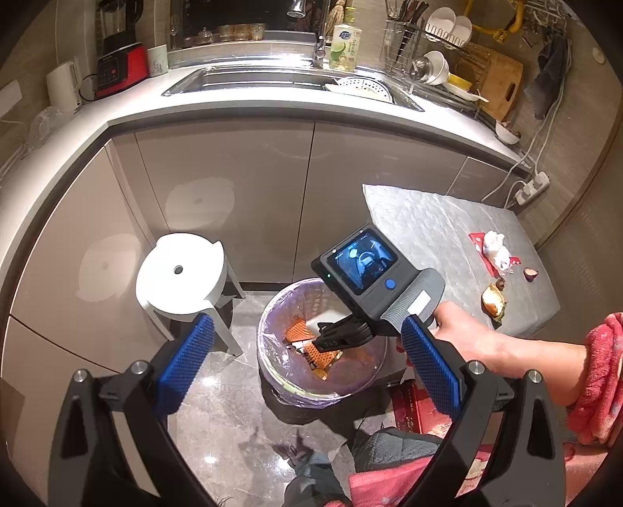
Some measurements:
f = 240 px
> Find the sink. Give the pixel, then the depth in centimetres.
272,78, 74 centimeters
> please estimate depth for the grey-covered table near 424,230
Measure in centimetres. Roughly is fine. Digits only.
46
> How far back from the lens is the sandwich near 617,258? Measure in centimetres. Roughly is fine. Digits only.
No sandwich in this image.
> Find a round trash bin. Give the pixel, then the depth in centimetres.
272,374, 41 centimeters
